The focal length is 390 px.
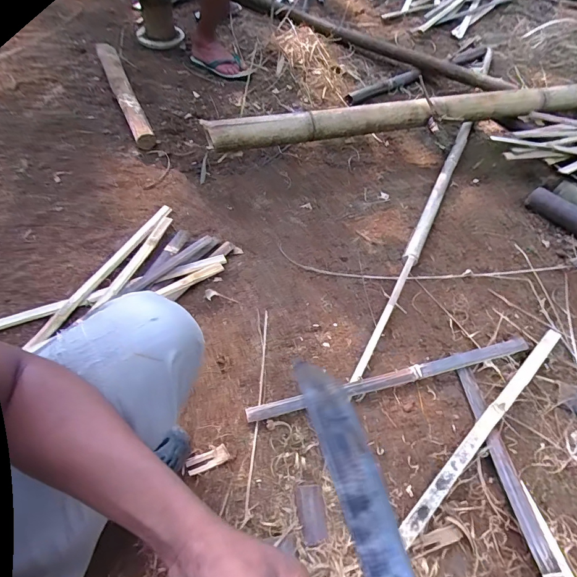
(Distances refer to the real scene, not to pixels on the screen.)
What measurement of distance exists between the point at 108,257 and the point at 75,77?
2.686ft

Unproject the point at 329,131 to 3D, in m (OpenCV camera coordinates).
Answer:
(0.122, -0.467, 1.158)

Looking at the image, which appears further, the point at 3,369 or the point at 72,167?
the point at 72,167

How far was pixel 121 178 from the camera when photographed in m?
1.142

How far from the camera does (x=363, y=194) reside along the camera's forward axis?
1212 millimetres

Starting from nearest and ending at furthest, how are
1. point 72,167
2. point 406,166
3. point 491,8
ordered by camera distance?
point 72,167 < point 406,166 < point 491,8

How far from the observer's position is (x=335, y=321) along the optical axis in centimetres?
92.6

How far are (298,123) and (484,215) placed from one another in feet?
2.041

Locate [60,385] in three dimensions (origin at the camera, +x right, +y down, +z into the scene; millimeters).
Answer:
(-201, 85, 342)

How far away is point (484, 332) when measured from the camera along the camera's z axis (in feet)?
2.998

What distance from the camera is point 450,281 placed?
1.008m

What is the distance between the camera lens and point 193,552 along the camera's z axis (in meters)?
0.267

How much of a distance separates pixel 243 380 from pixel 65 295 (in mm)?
451

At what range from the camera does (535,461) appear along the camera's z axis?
2.466 ft

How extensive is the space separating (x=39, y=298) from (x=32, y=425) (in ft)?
2.206

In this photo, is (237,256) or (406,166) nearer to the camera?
(237,256)

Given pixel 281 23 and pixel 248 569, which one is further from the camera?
pixel 281 23

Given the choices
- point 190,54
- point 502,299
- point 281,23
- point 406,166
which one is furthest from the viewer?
point 281,23

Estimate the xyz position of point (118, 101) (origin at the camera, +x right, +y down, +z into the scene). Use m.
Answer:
(-0.560, -0.617, 1.283)

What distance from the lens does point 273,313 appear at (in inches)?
36.23

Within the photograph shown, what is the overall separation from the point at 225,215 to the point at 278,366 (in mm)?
486

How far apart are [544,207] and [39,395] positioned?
4.363 feet

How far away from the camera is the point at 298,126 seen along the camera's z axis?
113.1cm
